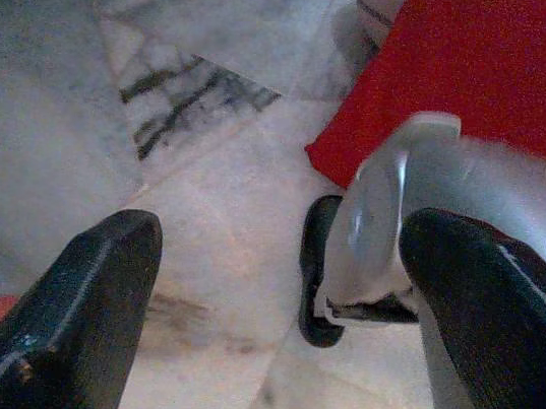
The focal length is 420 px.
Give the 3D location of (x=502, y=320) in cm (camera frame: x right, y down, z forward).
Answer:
(3.7, 1.9, 6.8)

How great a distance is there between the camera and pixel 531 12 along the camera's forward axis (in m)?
0.26

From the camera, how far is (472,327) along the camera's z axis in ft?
0.25

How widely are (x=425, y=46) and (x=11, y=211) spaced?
556 mm

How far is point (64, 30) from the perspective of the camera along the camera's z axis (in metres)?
0.55

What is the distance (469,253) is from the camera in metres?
0.08

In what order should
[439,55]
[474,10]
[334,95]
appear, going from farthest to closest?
[334,95] > [439,55] > [474,10]

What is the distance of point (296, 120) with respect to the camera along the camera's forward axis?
55.0 centimetres

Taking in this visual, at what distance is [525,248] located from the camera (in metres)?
0.07

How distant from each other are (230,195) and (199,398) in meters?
0.28

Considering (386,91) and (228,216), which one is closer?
(386,91)

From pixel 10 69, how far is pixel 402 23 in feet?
1.72

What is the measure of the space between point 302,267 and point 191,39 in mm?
344

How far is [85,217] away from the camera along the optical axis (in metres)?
0.56

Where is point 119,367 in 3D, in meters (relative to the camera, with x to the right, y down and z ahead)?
(-0.029, 0.031, 0.077)

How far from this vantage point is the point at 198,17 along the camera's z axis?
0.55m

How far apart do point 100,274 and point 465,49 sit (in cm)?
31.4

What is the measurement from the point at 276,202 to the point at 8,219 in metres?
0.38

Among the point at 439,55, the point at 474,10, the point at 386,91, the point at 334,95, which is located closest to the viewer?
the point at 474,10

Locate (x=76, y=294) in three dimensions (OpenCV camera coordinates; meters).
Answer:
(-0.030, 0.014, 0.061)

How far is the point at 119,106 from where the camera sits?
55.3 cm

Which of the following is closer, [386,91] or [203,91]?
[386,91]

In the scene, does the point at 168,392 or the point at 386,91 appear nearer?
the point at 386,91
